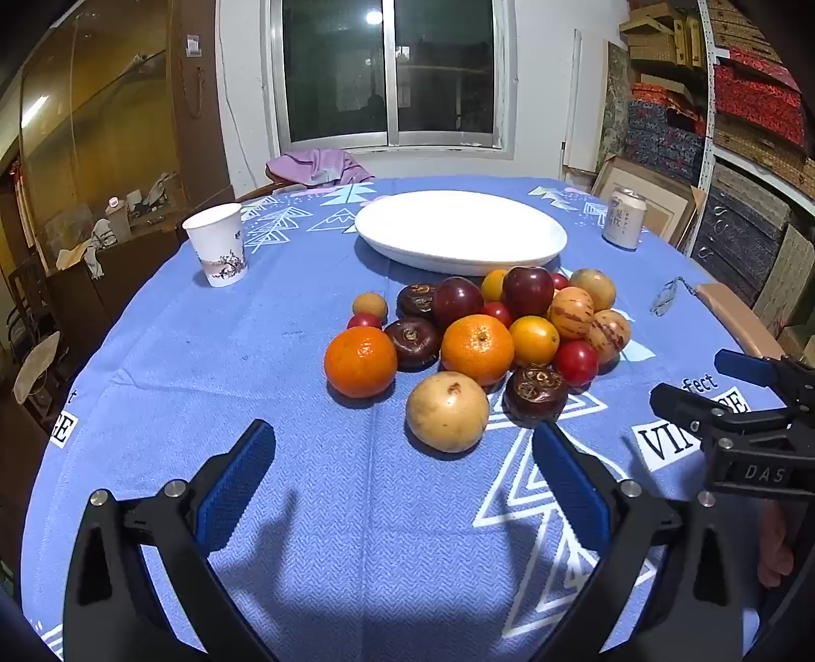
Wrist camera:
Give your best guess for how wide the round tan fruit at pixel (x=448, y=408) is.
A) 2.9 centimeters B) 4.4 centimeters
B
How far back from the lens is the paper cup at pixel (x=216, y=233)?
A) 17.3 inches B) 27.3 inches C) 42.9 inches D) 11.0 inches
D
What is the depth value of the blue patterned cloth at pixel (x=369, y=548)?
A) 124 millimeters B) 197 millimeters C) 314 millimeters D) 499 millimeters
A
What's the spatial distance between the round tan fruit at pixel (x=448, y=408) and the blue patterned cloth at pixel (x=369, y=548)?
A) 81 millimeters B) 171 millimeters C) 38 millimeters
A
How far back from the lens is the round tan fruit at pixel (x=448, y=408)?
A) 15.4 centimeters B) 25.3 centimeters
A
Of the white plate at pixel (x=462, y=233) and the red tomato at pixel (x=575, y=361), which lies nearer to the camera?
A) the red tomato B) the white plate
A
